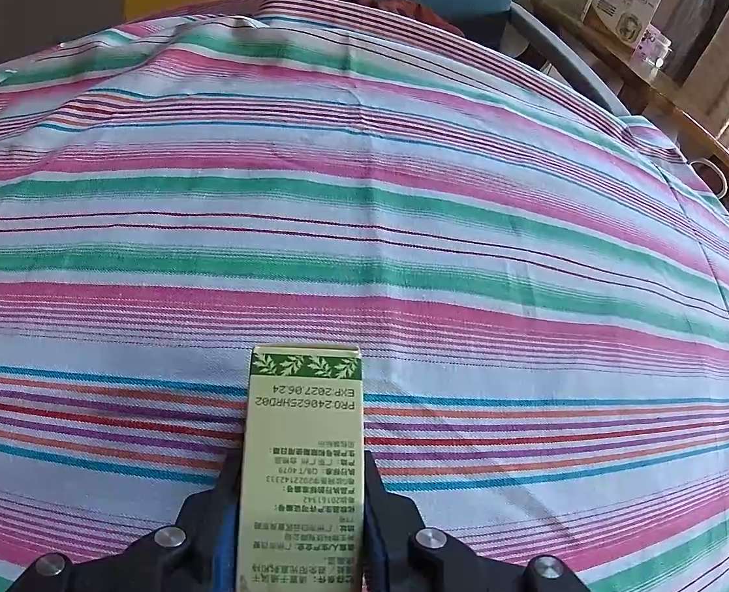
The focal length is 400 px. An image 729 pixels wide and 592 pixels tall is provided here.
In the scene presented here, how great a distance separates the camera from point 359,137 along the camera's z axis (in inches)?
8.36

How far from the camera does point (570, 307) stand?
0.182 m

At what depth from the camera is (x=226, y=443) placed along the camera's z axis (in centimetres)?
11.4

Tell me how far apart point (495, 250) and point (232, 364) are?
0.132 m

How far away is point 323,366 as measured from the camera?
0.346ft

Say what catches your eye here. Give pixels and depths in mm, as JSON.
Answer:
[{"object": "striped cloth", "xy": [307, 193], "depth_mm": 180}]

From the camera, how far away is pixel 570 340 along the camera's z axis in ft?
0.561

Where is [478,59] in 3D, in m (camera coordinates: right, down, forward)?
(0.110, -0.214, 0.306)

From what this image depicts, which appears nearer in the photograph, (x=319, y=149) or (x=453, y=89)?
(x=319, y=149)

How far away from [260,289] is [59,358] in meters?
0.081

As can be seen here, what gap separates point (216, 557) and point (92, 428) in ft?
0.236

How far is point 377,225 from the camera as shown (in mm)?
178

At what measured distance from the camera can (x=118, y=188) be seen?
15.9 centimetres

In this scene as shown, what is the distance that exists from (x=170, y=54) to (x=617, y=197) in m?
0.326

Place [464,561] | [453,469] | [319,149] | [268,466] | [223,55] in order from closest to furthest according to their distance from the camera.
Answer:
1. [464,561]
2. [268,466]
3. [453,469]
4. [319,149]
5. [223,55]

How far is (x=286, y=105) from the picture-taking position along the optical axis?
0.216m

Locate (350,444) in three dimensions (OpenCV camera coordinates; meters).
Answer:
(-0.003, 0.037, 0.095)
